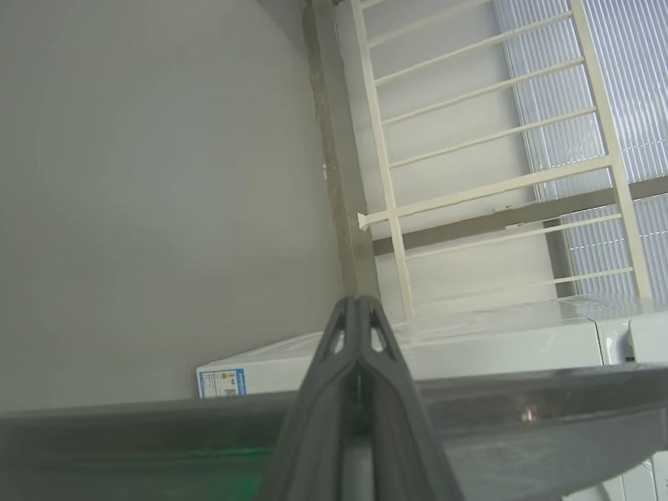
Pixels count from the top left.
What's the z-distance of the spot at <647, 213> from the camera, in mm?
967 millimeters
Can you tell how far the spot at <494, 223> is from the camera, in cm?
113.2 centimeters
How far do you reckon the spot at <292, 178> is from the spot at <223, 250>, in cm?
37.6 centimeters
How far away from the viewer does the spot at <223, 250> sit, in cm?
80.4 centimeters
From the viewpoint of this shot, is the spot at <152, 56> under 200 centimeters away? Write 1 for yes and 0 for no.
1
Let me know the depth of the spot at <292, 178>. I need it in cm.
108.4 centimeters
